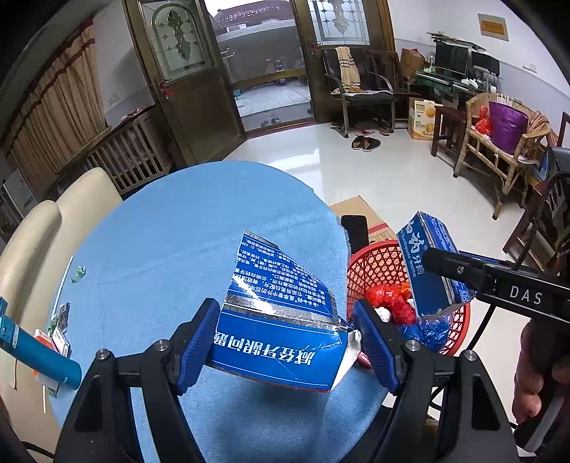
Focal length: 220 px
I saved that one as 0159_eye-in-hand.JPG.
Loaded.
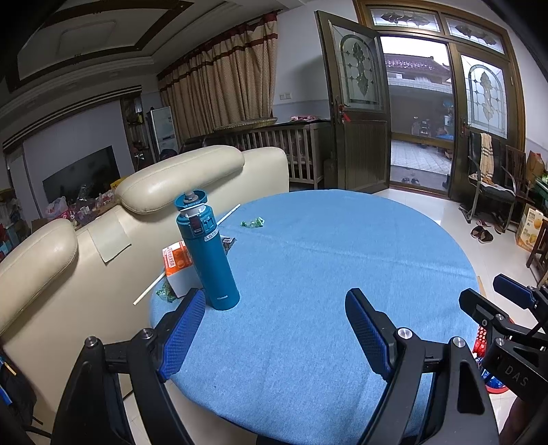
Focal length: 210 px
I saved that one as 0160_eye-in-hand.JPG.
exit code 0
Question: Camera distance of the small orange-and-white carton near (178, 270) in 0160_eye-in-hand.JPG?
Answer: Maybe 40 cm.

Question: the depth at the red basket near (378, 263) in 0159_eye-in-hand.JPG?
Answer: The depth is 39 cm.

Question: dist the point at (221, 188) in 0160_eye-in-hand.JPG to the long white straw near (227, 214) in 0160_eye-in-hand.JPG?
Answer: About 11 cm.

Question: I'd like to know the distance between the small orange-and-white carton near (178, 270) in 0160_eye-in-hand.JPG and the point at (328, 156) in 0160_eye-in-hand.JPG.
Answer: Looks like 221 cm.

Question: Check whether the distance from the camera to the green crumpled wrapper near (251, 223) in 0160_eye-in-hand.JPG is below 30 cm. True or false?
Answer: False

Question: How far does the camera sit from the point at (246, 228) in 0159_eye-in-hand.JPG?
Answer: Roughly 39 cm.

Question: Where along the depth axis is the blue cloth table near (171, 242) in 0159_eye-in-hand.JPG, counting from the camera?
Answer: The blue cloth table near (171, 242) in 0159_eye-in-hand.JPG sits about 42 cm away.

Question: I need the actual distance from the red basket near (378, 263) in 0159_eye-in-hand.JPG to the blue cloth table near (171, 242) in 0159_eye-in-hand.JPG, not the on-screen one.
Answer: Just about 42 cm.

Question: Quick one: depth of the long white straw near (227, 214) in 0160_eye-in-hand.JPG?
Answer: Around 76 cm.

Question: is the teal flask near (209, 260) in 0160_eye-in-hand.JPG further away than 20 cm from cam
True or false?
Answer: True

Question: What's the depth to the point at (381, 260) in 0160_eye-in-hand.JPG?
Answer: Maybe 45 cm.

